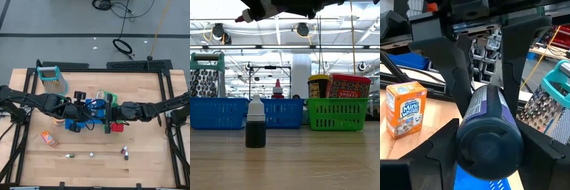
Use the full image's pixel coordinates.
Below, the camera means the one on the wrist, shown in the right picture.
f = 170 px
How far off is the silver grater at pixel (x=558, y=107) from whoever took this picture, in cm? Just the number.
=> 38.0
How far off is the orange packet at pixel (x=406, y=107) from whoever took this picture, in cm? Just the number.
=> 35.4
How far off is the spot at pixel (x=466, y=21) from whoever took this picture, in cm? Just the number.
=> 12.3
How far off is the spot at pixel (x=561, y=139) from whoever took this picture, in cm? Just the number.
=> 41.0
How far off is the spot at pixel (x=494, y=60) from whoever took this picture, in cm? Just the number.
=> 221.9
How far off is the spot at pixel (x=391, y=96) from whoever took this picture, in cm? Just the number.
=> 32.7
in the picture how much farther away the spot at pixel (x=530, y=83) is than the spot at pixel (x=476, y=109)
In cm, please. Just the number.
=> 308.3
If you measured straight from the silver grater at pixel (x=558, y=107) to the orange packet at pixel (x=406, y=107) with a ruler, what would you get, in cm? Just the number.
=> 32.9
